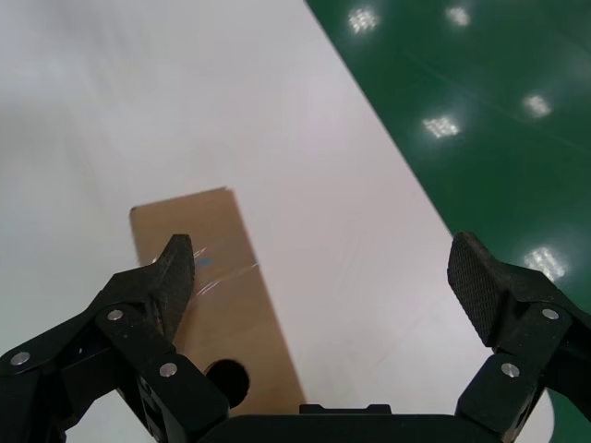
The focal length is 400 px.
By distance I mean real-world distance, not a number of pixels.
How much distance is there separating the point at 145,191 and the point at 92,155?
0.252 ft

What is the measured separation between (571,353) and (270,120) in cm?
45.2

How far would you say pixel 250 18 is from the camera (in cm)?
58.6

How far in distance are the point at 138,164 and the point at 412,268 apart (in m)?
0.326

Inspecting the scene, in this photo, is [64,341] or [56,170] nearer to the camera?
[64,341]

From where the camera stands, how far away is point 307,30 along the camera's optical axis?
592 millimetres

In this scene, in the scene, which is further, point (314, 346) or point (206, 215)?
point (314, 346)

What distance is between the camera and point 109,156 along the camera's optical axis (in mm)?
452

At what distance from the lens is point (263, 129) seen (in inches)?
19.59

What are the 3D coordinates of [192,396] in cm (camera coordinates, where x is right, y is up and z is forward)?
(-1.9, -3.3, 7.5)

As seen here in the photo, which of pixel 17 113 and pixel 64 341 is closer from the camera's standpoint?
pixel 64 341

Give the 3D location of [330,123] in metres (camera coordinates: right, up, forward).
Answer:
(0.044, 0.126, 0.518)

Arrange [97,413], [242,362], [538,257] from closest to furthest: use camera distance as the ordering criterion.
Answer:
[242,362], [97,413], [538,257]

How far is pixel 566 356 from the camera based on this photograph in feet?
0.312

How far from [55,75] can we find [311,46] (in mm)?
335

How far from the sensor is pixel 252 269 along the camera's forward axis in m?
0.186

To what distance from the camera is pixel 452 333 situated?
412mm

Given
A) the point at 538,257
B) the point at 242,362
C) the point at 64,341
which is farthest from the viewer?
the point at 538,257

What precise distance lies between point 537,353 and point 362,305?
0.336 meters

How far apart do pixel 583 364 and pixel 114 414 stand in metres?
0.356

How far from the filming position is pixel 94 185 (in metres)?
0.434

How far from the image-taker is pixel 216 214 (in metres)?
0.199

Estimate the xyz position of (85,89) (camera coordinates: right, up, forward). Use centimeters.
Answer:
(-25.5, 16.1, 49.0)
